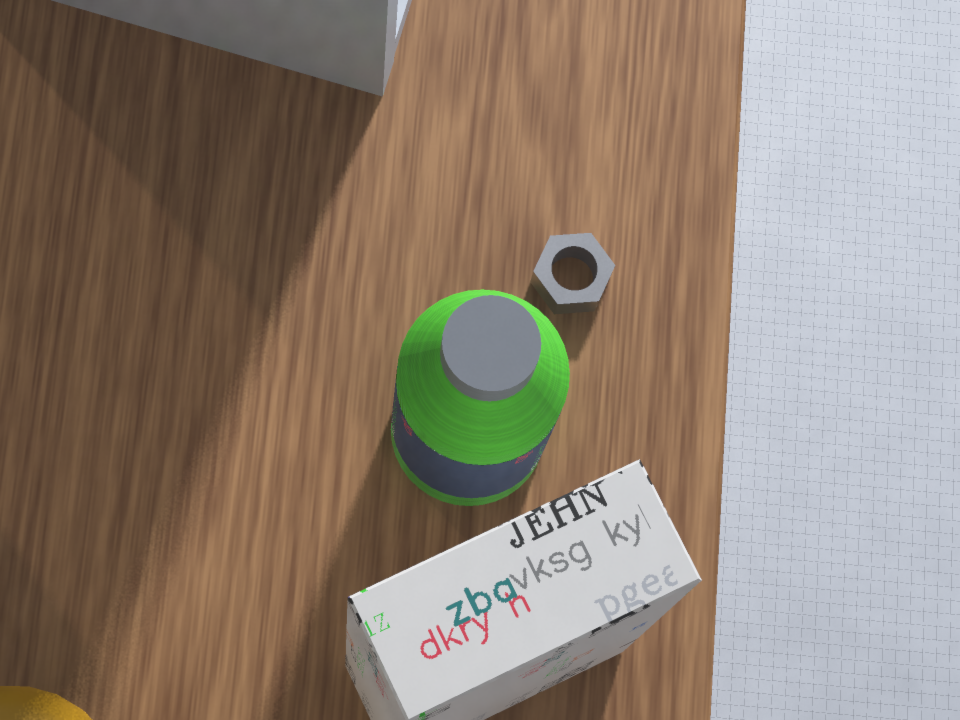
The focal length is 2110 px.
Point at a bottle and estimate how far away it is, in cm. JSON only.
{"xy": [477, 396], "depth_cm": 64.0}
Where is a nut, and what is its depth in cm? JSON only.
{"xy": [586, 254], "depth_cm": 76.0}
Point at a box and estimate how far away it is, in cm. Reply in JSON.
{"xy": [519, 604], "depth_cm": 56.8}
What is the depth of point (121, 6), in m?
0.768
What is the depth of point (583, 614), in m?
0.569
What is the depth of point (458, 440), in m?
0.660
